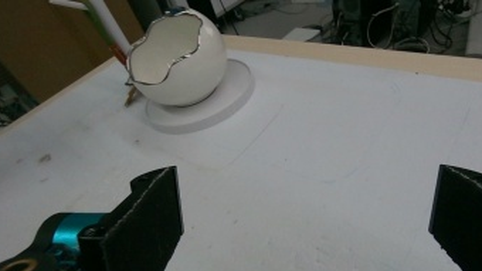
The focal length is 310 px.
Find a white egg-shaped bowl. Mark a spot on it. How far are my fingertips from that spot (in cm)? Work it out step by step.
Where the fingertips would meet: pixel (297, 187), depth ≈ 11.2 cm
White egg-shaped bowl: pixel (190, 71), depth ≈ 37.4 cm
Forward = object depth − fingertip depth = 37.4 − 11.2 = 26.2 cm
Right of the fingertips ≈ -10.9 cm
Down from the fingertips ≈ -12.6 cm
Total distance = √(forward² + right² + down²) = √(26.2² + (-10.9)² + (-12.6)²) = 31.0 cm
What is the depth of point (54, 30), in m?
1.657
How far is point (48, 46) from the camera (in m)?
1.674
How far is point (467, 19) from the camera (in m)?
1.590
